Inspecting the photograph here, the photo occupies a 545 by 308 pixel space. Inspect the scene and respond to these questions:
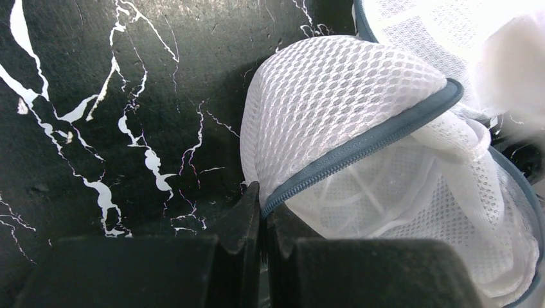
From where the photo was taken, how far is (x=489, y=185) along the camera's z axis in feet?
0.432

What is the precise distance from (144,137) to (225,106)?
52 mm

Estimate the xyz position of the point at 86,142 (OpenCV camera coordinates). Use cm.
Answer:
(-9.9, -0.8, 15.1)

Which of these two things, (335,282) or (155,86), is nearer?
(335,282)

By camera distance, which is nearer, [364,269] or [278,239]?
[364,269]

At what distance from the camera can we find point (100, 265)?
32 millimetres

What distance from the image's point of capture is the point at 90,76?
14.3 cm

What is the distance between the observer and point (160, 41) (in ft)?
0.496

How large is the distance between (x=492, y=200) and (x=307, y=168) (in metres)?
0.105

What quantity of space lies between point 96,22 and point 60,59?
26 mm

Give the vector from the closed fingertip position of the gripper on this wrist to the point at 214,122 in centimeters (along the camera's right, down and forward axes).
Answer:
(-3.1, -3.9, 2.7)

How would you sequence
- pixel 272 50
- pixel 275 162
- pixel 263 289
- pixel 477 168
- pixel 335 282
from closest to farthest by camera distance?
1. pixel 335 282
2. pixel 275 162
3. pixel 477 168
4. pixel 272 50
5. pixel 263 289

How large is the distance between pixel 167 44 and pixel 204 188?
3.60 inches

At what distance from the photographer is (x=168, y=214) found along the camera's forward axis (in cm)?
18.1

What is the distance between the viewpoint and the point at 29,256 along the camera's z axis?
0.510 ft

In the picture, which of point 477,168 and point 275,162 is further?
point 477,168

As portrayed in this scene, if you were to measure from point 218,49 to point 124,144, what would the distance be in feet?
0.256

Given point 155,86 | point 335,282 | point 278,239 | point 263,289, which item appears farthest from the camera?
point 263,289

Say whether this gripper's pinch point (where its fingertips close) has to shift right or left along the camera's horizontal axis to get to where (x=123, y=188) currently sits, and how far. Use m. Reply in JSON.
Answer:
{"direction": "left", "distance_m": 0.084}

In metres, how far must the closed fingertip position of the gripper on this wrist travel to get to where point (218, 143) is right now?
0.051

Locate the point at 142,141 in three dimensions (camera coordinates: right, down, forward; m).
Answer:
(-0.073, -0.009, 0.162)

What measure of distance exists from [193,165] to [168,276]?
153 millimetres

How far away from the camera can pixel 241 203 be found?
0.111 m

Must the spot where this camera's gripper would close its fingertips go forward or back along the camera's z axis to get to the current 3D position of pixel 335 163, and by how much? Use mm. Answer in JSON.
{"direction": "back", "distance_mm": 61}

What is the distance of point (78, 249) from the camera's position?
33mm

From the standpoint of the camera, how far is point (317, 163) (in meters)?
0.090

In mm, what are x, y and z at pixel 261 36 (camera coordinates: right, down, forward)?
(-4, -75, 173)
